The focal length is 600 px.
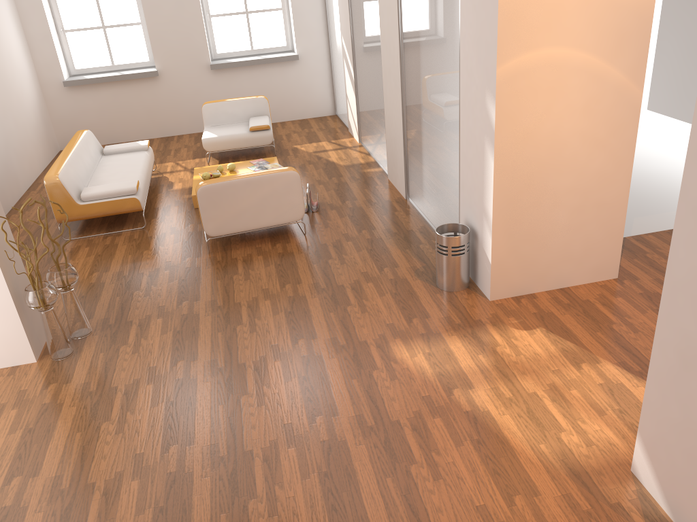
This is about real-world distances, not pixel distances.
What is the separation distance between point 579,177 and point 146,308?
328cm

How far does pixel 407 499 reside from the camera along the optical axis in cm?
282

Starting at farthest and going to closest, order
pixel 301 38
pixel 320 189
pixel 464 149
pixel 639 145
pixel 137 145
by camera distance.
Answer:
pixel 639 145, pixel 301 38, pixel 137 145, pixel 320 189, pixel 464 149

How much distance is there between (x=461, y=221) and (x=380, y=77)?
2.54m

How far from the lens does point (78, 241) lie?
19.4 feet

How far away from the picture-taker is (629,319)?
3974 mm

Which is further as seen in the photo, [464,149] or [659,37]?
[659,37]

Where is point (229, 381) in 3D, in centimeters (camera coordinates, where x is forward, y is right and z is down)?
(373, -73, 75)

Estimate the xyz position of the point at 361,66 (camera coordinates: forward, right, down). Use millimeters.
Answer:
(7368, 154, -2372)

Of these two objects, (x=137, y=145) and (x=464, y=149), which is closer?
(x=464, y=149)

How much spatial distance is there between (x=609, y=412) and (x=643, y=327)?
3.00 ft

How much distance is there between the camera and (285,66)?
30.5 ft

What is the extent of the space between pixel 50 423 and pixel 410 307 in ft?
7.91

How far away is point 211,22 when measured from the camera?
9131 millimetres

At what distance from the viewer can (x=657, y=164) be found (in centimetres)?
898

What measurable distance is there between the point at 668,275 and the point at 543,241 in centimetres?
183

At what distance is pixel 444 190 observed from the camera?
499 cm

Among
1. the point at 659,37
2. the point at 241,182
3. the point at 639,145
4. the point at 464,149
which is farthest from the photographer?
the point at 639,145

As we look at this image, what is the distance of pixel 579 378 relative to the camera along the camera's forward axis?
3481mm

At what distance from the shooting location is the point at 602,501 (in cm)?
272

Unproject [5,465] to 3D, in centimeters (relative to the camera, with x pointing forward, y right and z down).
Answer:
(323, -183, 110)

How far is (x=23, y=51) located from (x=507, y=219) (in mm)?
7397

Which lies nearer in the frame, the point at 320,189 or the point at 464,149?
the point at 464,149
